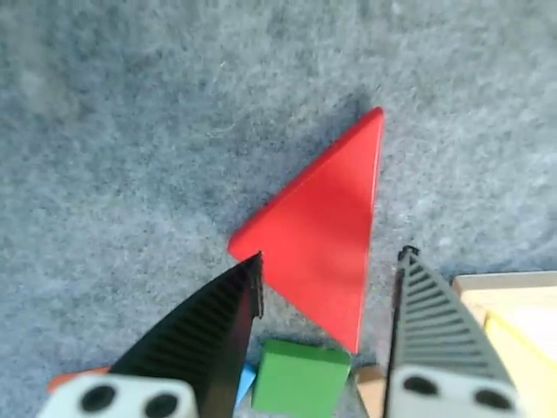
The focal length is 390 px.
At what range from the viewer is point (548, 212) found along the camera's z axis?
0.13 m

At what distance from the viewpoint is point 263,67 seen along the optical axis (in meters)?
0.11

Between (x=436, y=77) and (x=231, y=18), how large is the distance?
0.197 feet

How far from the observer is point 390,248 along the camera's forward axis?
0.14m

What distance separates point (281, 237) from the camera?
0.13 m

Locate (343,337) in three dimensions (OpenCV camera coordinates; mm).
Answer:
(25, 48, 149)

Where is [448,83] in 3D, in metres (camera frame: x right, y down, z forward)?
(0.049, -0.036, 0.114)

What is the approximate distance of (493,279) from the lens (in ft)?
0.45

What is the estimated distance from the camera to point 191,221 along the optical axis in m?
0.14

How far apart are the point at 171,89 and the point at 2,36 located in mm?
50

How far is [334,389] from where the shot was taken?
159 millimetres

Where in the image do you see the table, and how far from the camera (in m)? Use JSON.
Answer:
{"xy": [130, 104], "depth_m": 0.120}

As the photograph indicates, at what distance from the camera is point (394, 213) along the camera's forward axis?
0.435 feet

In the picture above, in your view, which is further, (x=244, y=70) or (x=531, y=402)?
(x=531, y=402)

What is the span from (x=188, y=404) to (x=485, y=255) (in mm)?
113

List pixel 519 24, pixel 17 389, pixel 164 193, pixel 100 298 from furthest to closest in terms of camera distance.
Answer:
pixel 17 389, pixel 100 298, pixel 164 193, pixel 519 24

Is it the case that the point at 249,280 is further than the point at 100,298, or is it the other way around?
the point at 100,298

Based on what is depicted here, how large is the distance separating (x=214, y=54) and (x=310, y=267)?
0.244 feet
